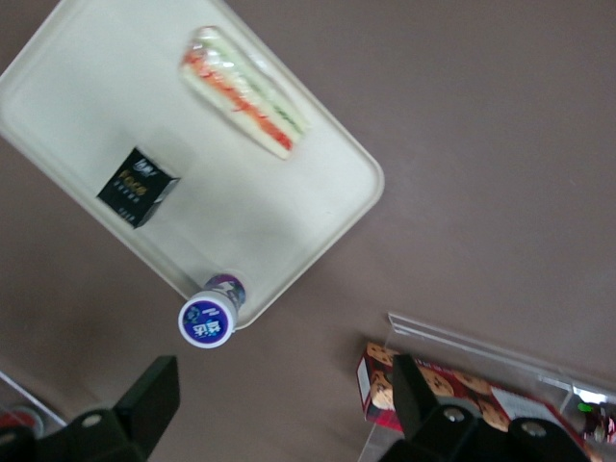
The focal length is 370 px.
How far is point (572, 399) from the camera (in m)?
0.455
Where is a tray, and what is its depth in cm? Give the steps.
Pixel: (241, 212)
Edge pixels: (96, 219), (272, 52)
Span in the image = √((272 - 96)² + (219 - 52)²) = 243 px
True span ≈ 27.7 cm
Depth = focal length · true span / span in the image = 370 · 27.7 / 243 = 42.2 cm
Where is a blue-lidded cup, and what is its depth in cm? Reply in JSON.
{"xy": [207, 320], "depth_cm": 36.0}
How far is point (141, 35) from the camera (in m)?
0.395
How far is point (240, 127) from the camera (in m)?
0.412
